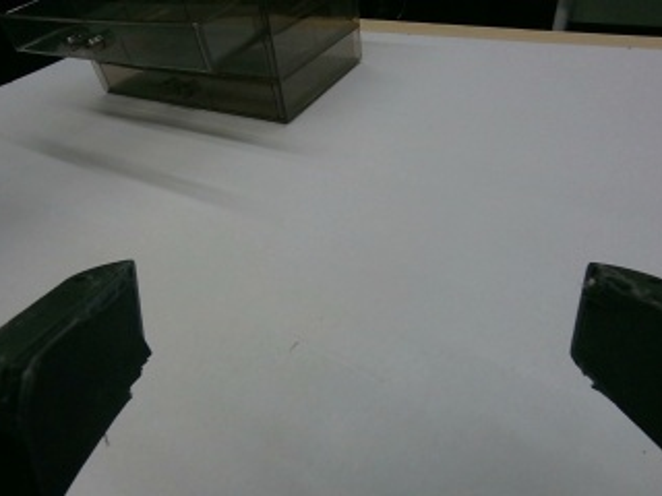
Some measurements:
The depth of the box at x=191, y=50 is 0.280 m.
Of the point at x=241, y=346 and the point at x=241, y=455, the one with the larger depth is the point at x=241, y=346.
Relative to the camera, the point at x=325, y=366 sits at a depth of 0.192 m.
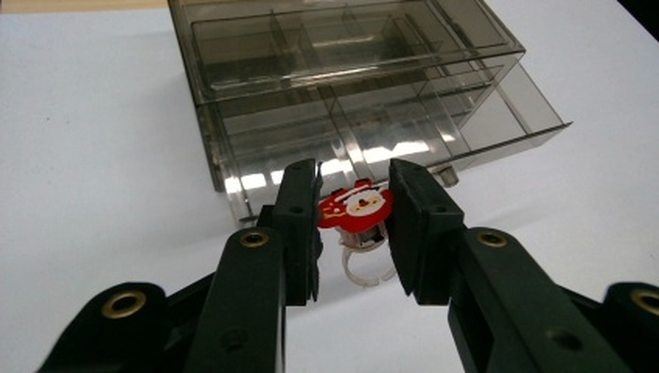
The depth of the point at x=375, y=344 is 0.232 m.
Of the point at x=479, y=59 and the point at x=631, y=190, the one with the larger depth is the point at x=631, y=190.
Relative to the camera, the point at x=163, y=103 sits at a depth of 0.287 m.
